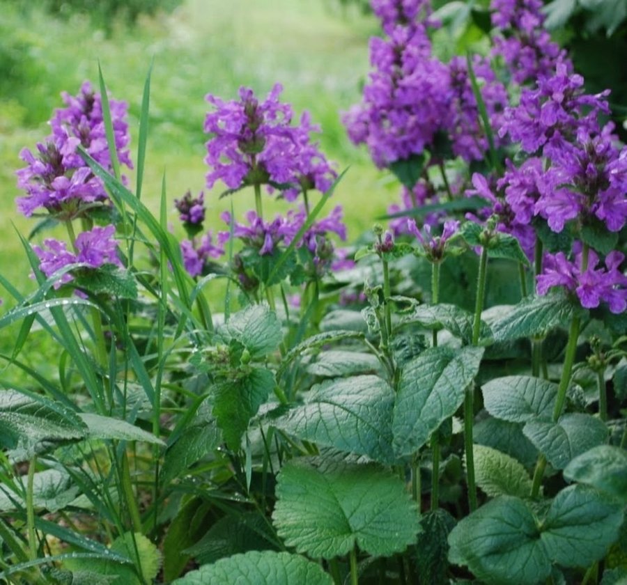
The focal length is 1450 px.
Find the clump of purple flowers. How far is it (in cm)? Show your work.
Location: (63, 158)
Endpoints: (30, 215), (111, 99)
Span in the image = √((111 − 30)² + (215 − 99)²) = 141 px
Actual span ≈ 8.3 cm
Distance from the camera = focal length × actual span / span in the image = 1450 × 8.3 / 141 = 85.4 cm
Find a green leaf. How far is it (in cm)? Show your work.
Location: (343, 508)
Endpoints: (278, 498), (419, 522)
Span in the image = √((419 − 278)² + (522 − 498)²) = 143 px
Actual span ≈ 7.4 cm
Distance from the camera = focal length × actual span / span in the image = 1450 × 7.4 / 143 = 75.0 cm
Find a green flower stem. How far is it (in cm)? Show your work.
Location: (470, 387)
Endpoints: (470, 510), (485, 247)
Span in the image = √((485 − 470)² + (510 − 247)²) = 263 px
Actual span ≈ 14.2 cm
Distance from the camera = focal length × actual span / span in the image = 1450 × 14.2 / 263 = 78.3 cm
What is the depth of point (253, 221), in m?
0.950
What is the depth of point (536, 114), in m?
0.855
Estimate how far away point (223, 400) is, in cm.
76.3
